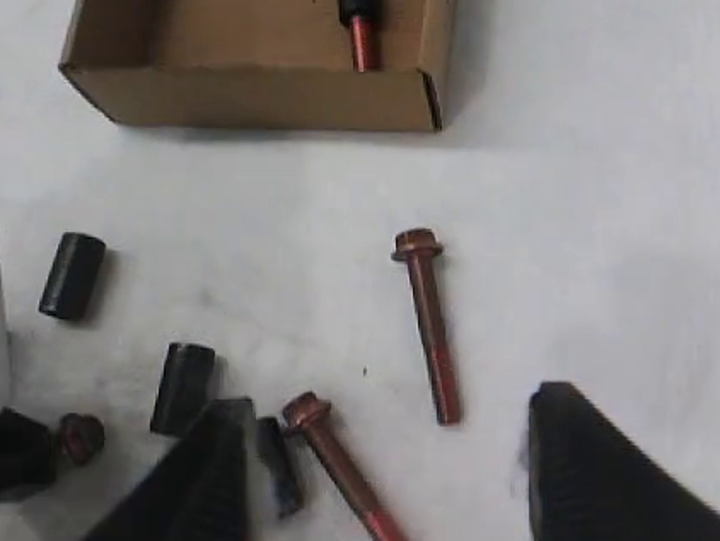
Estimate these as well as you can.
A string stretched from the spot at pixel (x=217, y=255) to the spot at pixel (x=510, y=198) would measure 4.5 in.
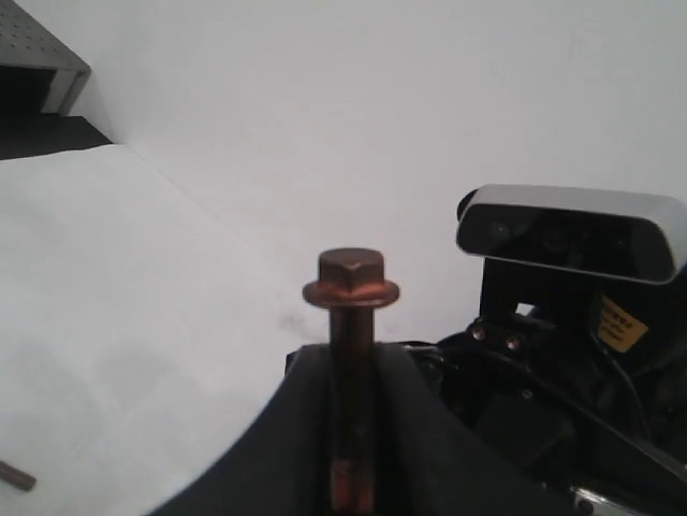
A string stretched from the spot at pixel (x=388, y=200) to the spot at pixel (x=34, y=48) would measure 19.7 in.
